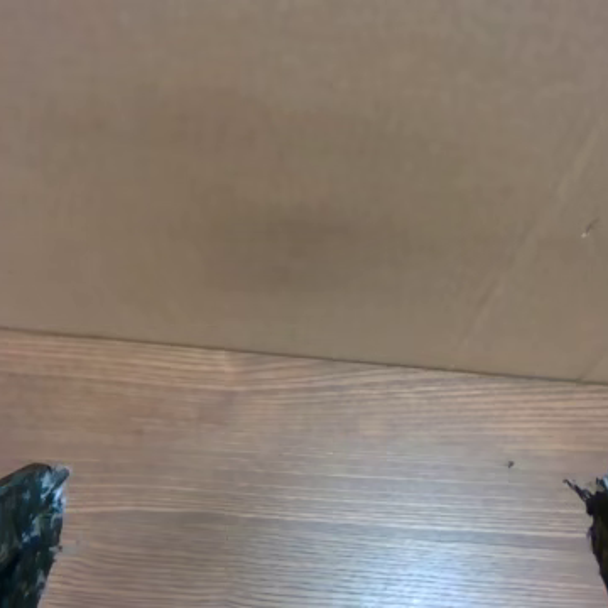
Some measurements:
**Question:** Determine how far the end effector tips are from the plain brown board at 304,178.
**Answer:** ~313 mm

